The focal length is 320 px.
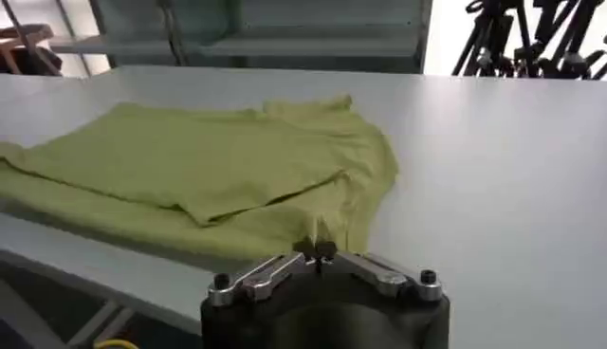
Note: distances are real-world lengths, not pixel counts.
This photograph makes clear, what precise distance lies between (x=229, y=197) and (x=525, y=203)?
291 millimetres

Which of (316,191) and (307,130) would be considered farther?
(307,130)

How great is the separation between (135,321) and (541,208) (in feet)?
3.78

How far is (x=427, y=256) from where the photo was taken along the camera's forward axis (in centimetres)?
25.6

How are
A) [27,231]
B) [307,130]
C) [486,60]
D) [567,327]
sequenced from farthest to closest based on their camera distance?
[486,60], [307,130], [27,231], [567,327]

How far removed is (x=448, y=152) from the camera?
15.11 inches

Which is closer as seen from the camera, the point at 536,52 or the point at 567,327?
the point at 567,327

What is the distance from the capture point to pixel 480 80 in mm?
583

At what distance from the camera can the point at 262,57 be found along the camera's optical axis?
5.286 ft

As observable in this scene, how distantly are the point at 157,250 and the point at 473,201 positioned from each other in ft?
0.99

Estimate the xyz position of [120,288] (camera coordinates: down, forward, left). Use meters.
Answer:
(0.087, 0.250, 0.149)

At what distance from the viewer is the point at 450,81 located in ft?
1.94

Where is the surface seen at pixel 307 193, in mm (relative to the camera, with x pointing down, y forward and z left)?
(13, 317, 0)

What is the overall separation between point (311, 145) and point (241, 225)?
0.17m

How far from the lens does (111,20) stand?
1844 mm

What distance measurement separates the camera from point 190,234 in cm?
27.8

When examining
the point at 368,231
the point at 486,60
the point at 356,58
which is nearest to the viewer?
the point at 368,231

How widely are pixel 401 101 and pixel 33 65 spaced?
2764mm

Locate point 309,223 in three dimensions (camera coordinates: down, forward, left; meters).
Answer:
(0.034, 0.253, -0.002)

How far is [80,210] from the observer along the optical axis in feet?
1.06

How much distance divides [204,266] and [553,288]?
0.873ft

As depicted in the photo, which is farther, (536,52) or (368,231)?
(536,52)

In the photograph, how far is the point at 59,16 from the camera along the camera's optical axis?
2314mm
